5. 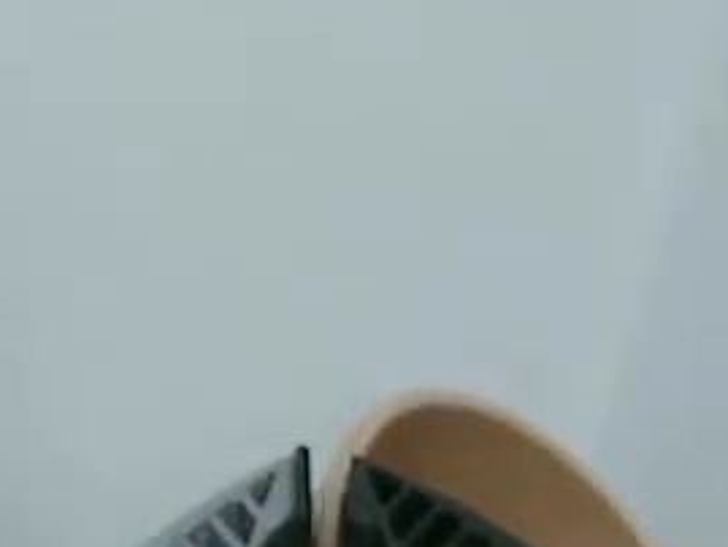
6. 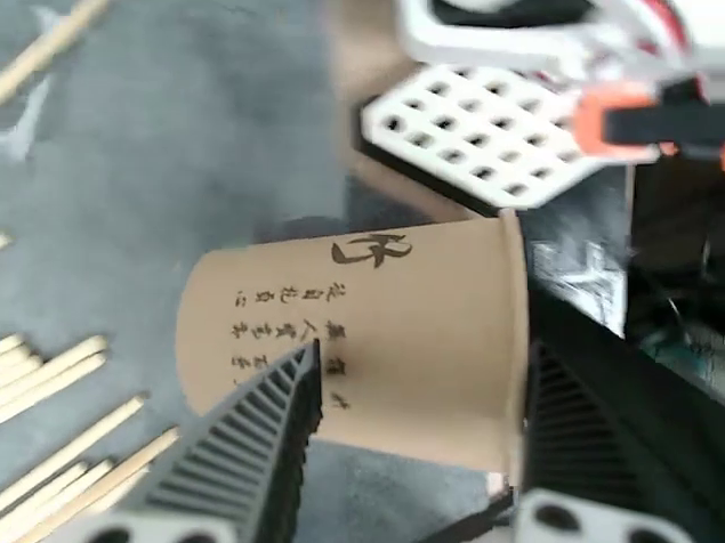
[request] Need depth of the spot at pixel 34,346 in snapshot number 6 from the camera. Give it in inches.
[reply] 7.8
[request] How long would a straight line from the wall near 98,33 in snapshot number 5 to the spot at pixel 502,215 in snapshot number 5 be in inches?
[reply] 9.8
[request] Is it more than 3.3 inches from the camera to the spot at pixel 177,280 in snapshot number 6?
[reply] Yes.
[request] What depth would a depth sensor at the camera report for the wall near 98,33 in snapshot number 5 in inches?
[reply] 16.6
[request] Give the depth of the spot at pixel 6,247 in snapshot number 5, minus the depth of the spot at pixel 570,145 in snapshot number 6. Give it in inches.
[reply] 10.6
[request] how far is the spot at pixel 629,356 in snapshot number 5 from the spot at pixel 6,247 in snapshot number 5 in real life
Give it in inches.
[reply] 16.1
